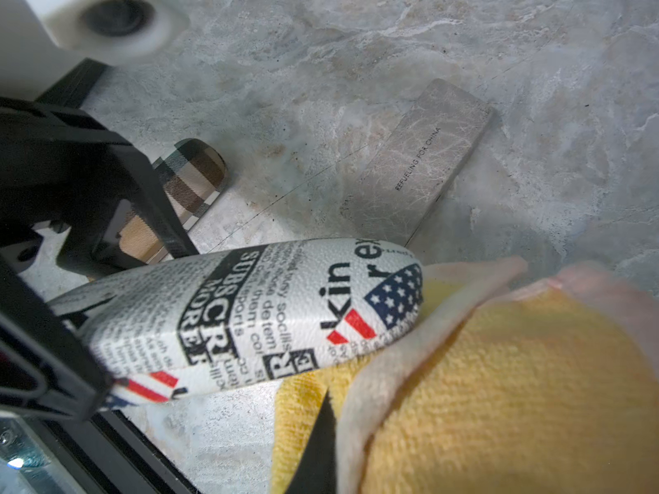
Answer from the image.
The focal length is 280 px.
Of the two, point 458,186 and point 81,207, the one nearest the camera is point 81,207.
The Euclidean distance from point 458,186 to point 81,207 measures 278 millimeters.
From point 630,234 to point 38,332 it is 381 millimeters.
